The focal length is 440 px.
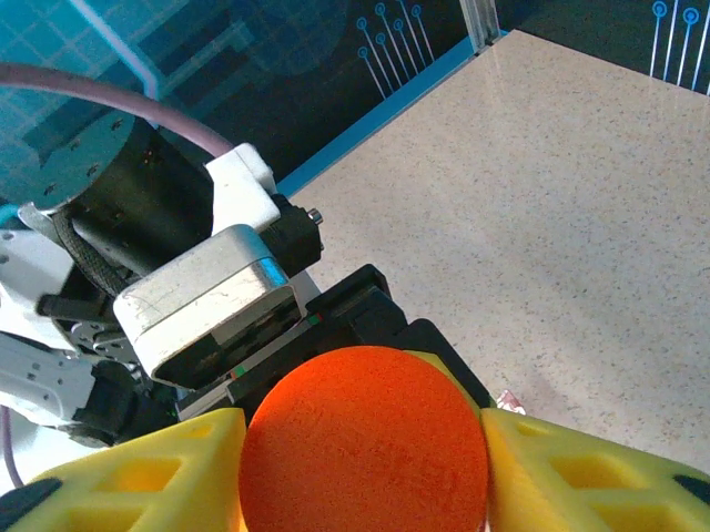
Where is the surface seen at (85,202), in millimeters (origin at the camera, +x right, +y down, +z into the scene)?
(-103, -26, 164)

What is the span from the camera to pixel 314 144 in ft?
2.565

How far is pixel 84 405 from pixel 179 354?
0.445 metres

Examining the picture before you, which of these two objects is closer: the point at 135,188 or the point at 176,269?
the point at 176,269

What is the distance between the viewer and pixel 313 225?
5.02 inches

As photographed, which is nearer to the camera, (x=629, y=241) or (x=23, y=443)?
(x=629, y=241)

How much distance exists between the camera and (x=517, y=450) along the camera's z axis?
2.81 inches

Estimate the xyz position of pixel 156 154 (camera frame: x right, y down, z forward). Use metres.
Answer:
(-0.080, -0.047, 0.174)

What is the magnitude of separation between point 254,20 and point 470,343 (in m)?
0.532

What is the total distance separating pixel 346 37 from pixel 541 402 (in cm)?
60.1

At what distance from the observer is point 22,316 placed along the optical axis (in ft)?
0.787

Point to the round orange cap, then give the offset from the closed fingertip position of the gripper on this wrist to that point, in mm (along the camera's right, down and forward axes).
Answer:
(365, 444), offset (0, -1, -11)

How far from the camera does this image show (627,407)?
0.370 metres

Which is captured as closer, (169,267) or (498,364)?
(169,267)

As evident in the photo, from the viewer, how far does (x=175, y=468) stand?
70 mm

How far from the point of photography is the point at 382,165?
2.224ft

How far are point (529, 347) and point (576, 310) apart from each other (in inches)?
2.34

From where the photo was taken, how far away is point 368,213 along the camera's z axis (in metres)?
0.634
